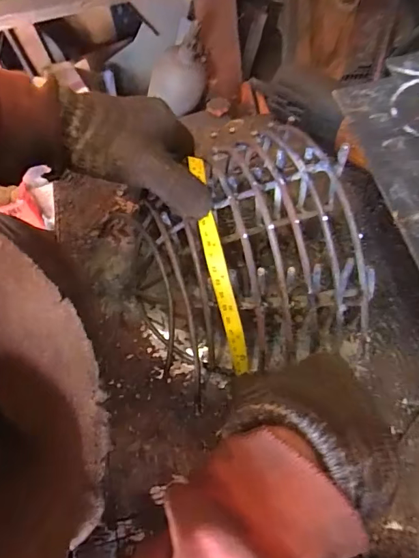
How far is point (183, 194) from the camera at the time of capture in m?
0.309

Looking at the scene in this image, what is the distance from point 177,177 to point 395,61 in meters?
0.248

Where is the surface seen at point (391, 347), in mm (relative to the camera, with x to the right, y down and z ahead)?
(158, 60, 359)

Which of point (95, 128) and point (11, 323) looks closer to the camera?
point (11, 323)

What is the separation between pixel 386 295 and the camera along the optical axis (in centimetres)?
38.5

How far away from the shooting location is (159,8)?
1.426 meters

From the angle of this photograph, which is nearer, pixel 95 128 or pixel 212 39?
pixel 95 128

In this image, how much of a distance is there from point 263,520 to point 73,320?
0.126 m

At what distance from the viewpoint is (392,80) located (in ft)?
1.220

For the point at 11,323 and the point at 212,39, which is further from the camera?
the point at 212,39

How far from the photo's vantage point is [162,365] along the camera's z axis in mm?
371

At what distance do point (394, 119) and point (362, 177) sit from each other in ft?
0.317

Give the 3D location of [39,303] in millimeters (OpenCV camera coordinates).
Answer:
(-74, 11, 179)

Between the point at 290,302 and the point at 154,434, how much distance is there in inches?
6.18

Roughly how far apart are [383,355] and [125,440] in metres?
0.230

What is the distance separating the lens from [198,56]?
1107mm

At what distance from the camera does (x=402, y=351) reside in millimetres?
357

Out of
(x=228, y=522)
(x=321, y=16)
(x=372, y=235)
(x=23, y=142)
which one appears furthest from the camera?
(x=321, y=16)

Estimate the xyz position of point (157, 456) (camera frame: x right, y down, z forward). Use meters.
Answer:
(-0.042, 0.144, 0.334)

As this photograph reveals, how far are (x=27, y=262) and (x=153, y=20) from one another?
159.8 cm

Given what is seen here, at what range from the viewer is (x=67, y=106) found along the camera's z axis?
295mm

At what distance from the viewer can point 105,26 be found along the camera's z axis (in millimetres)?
1882

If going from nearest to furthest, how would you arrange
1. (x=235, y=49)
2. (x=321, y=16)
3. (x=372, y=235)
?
1. (x=372, y=235)
2. (x=321, y=16)
3. (x=235, y=49)
